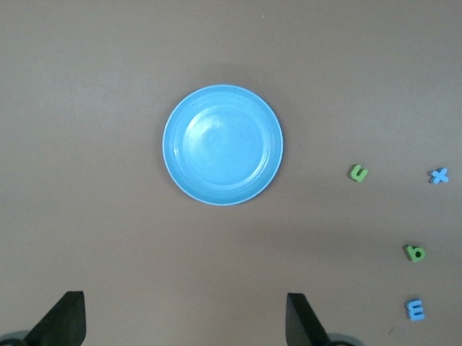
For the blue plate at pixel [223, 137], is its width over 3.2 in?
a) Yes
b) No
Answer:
a
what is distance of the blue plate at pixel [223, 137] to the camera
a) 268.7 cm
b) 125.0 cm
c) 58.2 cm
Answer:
c
